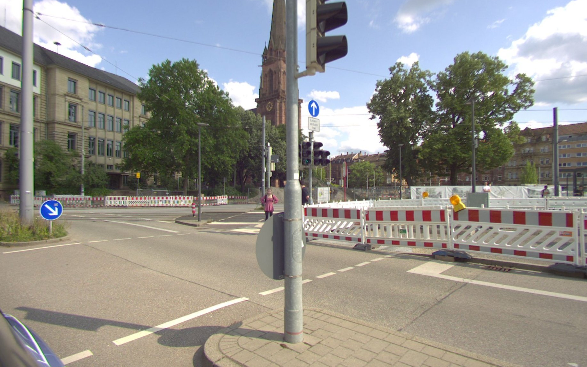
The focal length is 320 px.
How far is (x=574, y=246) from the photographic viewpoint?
364 inches

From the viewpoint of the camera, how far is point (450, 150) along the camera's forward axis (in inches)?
1849

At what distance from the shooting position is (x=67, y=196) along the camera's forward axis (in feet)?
128

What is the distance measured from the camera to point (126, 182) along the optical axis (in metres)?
60.4

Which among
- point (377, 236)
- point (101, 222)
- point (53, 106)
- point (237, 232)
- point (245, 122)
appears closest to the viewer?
point (377, 236)

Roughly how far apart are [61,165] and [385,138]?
4404cm

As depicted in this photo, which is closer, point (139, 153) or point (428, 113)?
point (139, 153)

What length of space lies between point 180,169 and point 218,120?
8.85m

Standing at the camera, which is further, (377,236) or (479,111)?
(479,111)

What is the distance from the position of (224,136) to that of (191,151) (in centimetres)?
618

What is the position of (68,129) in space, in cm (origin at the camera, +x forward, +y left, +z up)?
(4780, 3424, 795)

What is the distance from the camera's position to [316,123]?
36.3ft

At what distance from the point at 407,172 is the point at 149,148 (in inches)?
1439

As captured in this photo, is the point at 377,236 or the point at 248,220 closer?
the point at 377,236

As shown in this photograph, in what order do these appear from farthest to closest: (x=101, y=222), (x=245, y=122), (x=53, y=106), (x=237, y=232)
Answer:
1. (x=245, y=122)
2. (x=53, y=106)
3. (x=101, y=222)
4. (x=237, y=232)

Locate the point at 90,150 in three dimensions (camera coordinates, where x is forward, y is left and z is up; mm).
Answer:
(55940, 35979, 5650)

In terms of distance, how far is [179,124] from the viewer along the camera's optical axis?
43.0 metres

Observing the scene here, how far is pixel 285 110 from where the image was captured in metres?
2.85

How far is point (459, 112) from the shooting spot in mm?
46489

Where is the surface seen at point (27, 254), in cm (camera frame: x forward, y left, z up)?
(799, 677, -176)

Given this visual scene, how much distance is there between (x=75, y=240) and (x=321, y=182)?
48038 millimetres

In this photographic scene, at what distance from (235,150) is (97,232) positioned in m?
36.6

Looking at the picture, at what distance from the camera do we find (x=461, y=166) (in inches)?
1930
